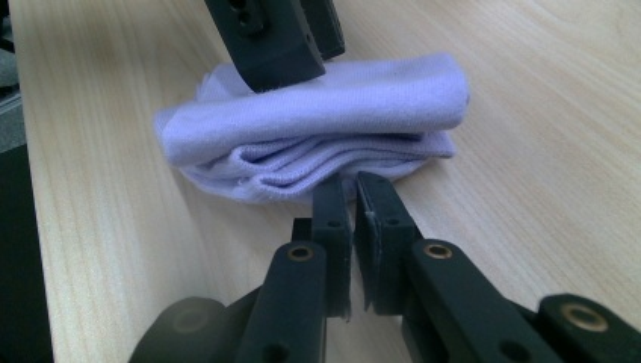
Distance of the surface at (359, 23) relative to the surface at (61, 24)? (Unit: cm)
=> 16.7 centimetres
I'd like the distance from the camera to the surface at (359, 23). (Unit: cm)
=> 15.4 centimetres
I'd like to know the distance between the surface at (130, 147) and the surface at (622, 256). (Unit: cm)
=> 18.0 centimetres
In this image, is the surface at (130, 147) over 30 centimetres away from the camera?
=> no
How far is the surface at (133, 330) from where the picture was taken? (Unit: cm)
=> 10.5 centimetres
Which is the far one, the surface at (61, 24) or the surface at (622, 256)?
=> the surface at (61, 24)
